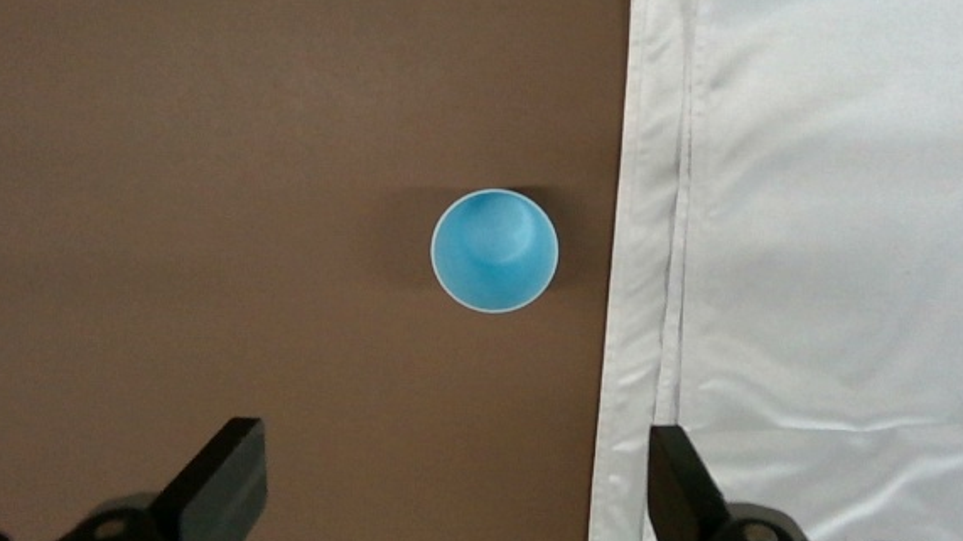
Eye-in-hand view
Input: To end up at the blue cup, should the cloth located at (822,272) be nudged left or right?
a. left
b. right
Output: a.
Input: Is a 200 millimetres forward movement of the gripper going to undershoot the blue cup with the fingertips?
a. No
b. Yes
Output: b.
